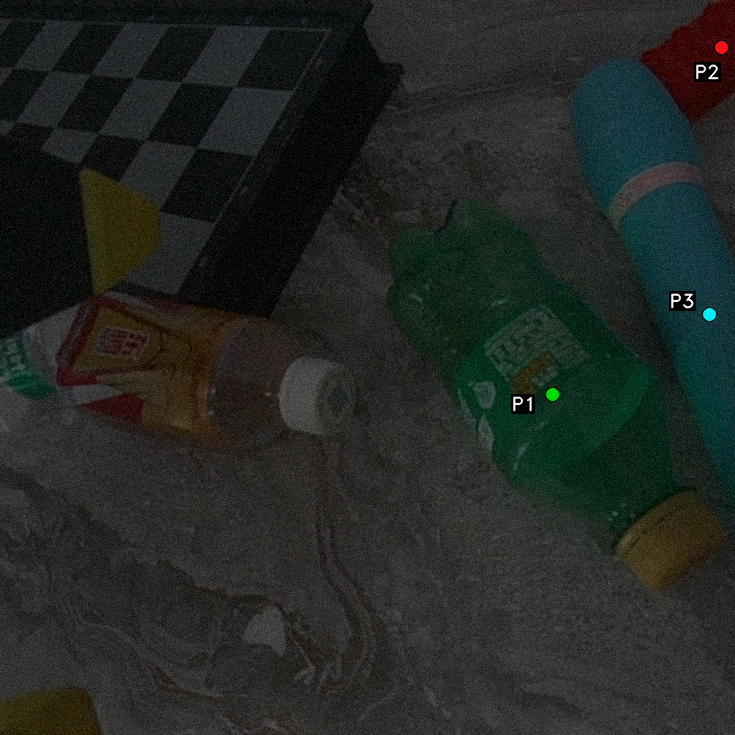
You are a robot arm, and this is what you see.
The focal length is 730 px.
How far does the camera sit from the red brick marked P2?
0.304 m.
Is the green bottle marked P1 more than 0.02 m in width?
Yes.
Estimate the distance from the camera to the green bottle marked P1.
0.224 m.
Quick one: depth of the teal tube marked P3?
0.245 m.
